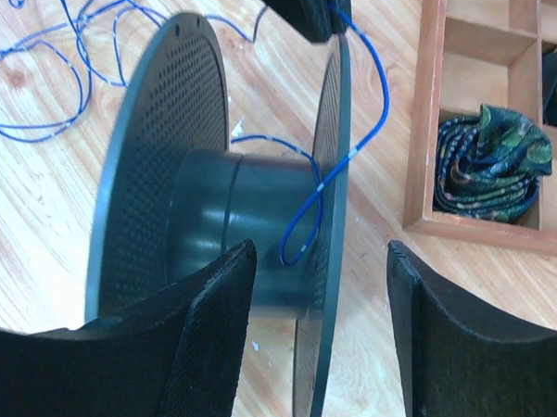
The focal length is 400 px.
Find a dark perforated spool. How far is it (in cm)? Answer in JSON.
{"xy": [193, 196], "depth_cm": 16.8}
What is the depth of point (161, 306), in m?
0.085
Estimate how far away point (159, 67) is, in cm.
13.8
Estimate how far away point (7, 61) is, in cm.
31.0
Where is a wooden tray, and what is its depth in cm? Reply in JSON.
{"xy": [553, 8], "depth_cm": 40.1}
